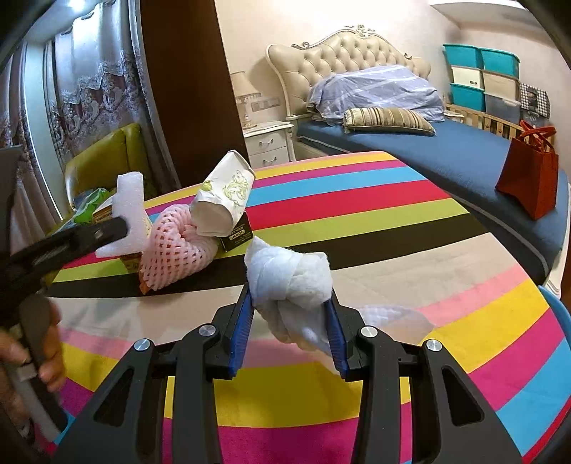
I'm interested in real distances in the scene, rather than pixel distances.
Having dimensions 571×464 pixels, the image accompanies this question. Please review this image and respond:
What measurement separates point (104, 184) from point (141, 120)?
22.82 inches

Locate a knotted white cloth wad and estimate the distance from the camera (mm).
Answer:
(289, 275), 100 mm

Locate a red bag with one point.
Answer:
[528, 178]

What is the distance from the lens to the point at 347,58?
150.9cm

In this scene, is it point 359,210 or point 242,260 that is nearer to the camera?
point 242,260

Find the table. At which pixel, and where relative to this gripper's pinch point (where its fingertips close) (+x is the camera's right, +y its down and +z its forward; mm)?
(393, 221), offset (122, -52, 109)

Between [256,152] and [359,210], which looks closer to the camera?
[359,210]

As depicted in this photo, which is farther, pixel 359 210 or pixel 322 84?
pixel 322 84

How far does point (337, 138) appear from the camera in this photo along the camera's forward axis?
1.240 m

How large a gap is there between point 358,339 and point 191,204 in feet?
0.608

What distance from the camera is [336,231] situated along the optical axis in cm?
24.3

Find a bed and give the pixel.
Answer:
[446,150]

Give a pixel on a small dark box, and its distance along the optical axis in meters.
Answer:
(237, 237), 0.248 meters

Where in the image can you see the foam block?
(129, 214)

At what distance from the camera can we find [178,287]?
0.212 meters

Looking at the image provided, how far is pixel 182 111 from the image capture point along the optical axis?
0.593m

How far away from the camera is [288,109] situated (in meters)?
1.723

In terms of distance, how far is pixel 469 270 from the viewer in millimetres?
157

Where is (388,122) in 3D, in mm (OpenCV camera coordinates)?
(570, -641, 1037)

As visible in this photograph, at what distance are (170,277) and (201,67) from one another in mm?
700

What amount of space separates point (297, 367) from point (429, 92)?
84.73 inches

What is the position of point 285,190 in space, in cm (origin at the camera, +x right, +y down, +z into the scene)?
(-0.4, -7.2, 34.7)

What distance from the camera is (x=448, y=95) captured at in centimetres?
200.5
